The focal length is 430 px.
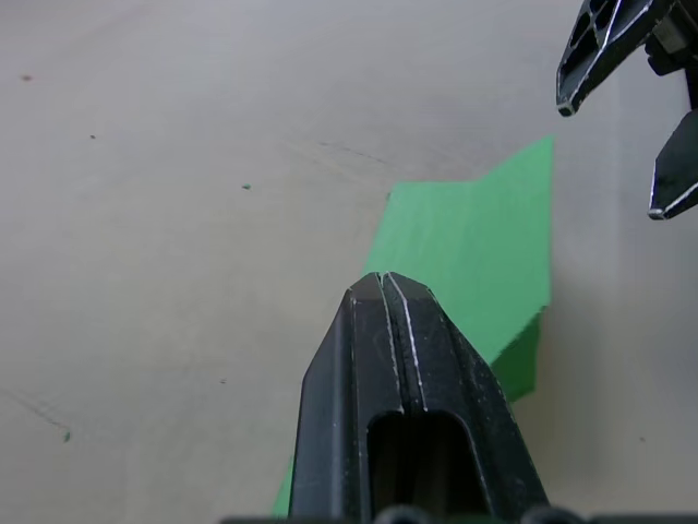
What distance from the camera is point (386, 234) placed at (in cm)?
18.2

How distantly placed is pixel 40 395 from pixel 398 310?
0.115 metres

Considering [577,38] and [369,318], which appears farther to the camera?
[577,38]

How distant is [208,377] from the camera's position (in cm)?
13.5

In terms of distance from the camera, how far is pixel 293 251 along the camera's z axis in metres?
0.170

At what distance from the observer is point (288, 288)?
15.9 centimetres

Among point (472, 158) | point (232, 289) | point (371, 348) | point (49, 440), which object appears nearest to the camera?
point (371, 348)

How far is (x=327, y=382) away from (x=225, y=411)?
79mm

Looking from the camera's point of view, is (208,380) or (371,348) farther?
(208,380)

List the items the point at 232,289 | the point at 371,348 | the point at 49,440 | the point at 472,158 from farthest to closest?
the point at 472,158
the point at 232,289
the point at 49,440
the point at 371,348

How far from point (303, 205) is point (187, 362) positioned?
0.081 metres

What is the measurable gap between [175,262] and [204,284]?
0.015 m

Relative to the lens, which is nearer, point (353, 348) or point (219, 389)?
point (353, 348)

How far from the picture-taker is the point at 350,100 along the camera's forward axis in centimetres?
23.0

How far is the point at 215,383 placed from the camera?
0.440 feet

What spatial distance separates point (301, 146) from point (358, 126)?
0.034 metres

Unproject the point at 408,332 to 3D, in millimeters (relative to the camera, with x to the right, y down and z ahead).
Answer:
(9, 11, 68)

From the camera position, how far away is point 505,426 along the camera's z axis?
61 millimetres

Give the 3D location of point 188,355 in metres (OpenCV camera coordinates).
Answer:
(-0.052, 0.031, 0.139)

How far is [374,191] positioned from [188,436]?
12.4 centimetres

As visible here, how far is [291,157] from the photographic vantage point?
20.1 centimetres

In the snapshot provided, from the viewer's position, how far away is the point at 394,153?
0.695ft

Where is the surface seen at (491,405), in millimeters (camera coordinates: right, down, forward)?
(21, 21, 63)
